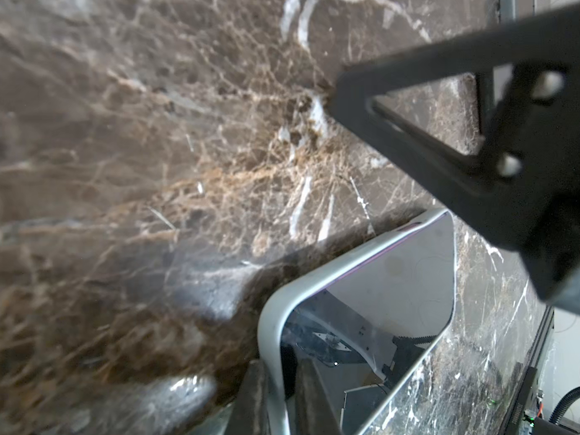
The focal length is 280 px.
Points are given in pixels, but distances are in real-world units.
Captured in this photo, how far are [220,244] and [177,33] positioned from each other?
0.187 feet

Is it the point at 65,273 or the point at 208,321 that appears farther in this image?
the point at 208,321

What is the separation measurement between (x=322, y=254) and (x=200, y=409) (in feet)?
0.217

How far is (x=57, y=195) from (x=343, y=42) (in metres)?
0.116

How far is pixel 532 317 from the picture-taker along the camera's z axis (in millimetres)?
431

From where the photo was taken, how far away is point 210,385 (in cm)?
8.7

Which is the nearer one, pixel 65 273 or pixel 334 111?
pixel 65 273

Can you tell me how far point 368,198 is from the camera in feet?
0.455

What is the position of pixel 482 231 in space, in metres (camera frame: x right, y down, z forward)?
(0.063, 0.004, 0.094)

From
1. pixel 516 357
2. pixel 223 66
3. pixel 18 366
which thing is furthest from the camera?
pixel 516 357

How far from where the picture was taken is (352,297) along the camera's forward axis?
0.117 metres

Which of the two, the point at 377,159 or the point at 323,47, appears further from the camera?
the point at 377,159

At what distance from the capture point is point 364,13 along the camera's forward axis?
13.0 centimetres

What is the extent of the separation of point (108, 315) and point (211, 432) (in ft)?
0.162

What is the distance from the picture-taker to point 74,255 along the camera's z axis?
63 mm

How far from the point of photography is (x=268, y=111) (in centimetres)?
9.7

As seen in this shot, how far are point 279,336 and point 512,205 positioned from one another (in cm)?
8.1

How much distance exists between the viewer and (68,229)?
6.2 centimetres

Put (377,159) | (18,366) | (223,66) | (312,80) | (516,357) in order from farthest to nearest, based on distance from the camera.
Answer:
(516,357), (377,159), (312,80), (223,66), (18,366)

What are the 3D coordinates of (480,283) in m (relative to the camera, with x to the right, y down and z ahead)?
(0.170, 0.055, 0.259)

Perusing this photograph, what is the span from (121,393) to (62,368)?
16 millimetres

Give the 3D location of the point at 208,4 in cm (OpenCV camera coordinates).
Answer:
(-2.4, -5.8, 8.1)

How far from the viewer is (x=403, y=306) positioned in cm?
14.5
